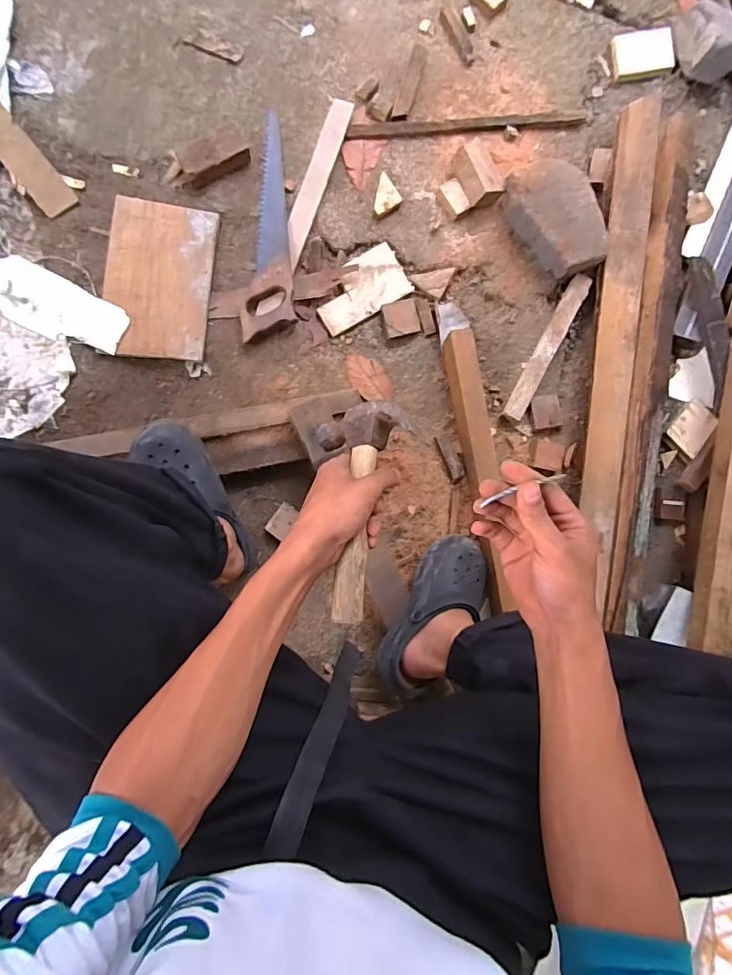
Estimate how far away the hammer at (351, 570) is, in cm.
45.3
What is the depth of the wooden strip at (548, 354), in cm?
86.4
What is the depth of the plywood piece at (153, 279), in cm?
81.3
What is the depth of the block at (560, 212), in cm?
86.4
